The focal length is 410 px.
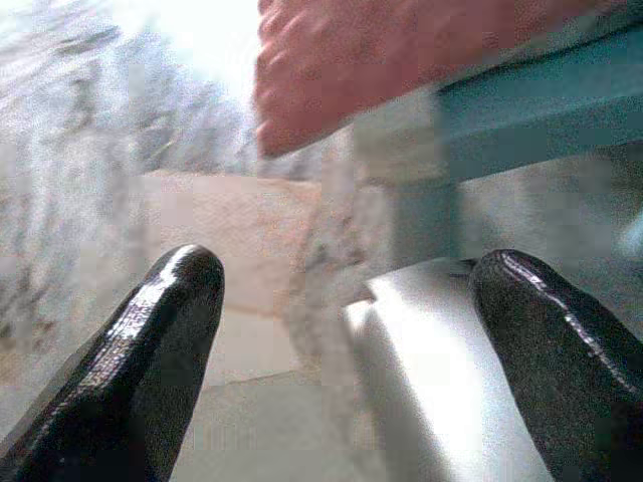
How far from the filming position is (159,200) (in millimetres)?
715

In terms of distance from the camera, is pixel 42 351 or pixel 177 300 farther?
pixel 42 351

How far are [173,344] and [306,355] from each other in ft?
1.483

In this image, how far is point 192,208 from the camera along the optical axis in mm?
682

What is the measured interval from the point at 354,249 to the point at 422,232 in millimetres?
244

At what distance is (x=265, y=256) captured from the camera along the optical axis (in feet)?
1.952

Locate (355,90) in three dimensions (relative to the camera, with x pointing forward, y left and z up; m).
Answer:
(0.205, -0.015, 0.075)

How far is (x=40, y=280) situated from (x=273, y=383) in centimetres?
47.3

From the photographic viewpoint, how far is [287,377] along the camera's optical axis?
1.634ft

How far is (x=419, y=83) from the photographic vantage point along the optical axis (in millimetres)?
201

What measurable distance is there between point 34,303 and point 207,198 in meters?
0.327

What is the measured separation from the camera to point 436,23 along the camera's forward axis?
18.9 cm

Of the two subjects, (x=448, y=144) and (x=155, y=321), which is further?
(x=448, y=144)

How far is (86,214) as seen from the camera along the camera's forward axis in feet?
2.463

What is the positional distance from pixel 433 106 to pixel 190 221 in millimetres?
535

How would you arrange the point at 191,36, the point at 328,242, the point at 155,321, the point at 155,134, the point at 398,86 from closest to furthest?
the point at 155,321 < the point at 398,86 < the point at 328,242 < the point at 155,134 < the point at 191,36

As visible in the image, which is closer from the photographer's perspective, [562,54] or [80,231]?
[562,54]

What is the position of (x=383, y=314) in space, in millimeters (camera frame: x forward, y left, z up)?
(167, -24, -30)

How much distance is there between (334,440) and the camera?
1.477 feet

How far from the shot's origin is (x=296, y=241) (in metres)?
0.593

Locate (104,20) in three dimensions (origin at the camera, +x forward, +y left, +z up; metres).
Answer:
(1.114, 0.596, 0.598)

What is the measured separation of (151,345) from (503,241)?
504 millimetres

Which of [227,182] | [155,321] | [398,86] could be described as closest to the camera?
[155,321]
